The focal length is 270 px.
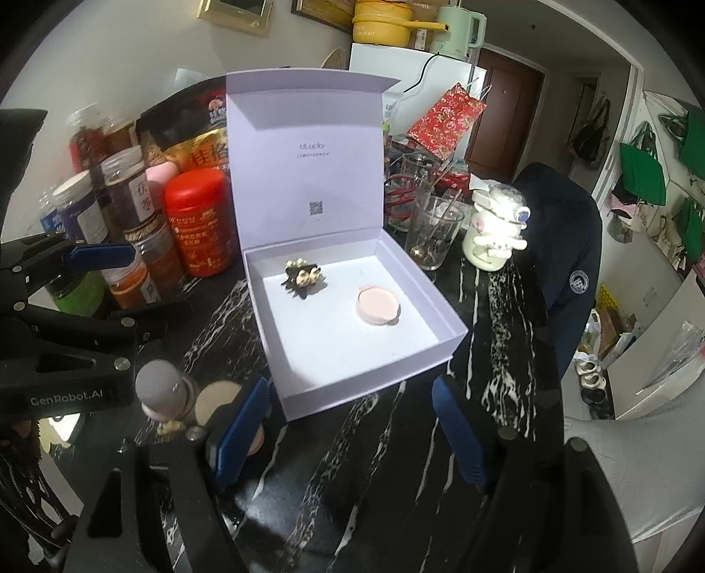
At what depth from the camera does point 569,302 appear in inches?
18.63

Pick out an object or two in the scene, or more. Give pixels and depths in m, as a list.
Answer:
- grey round case (161, 390): 0.191 m
- pink round case (378, 307): 0.360 m
- red tin (201, 227): 0.325 m
- white character mug (496, 234): 0.411 m
- dark jacket (569, 247): 0.447 m
- open lavender box (436, 348): 0.292 m

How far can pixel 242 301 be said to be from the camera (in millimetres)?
370

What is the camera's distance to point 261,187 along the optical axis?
0.32 meters

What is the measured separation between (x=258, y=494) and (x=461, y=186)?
0.83 meters

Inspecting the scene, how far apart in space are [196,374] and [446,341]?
29.9 cm

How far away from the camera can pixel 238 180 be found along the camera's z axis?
303 millimetres

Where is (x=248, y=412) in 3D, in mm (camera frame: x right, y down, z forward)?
(-37, 40, 90)

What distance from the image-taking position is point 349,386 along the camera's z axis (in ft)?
0.87

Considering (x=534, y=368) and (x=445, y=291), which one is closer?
(x=534, y=368)

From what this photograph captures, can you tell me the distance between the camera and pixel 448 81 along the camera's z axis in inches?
27.00

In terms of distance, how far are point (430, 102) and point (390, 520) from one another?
3.778ft

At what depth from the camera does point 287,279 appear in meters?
0.40

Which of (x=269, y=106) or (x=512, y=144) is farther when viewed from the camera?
(x=512, y=144)

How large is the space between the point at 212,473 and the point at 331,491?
0.681 ft

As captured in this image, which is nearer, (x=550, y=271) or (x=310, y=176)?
(x=310, y=176)

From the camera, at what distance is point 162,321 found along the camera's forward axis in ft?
0.37

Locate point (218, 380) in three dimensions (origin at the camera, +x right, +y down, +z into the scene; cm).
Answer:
(-15.5, 8.9, 28.5)
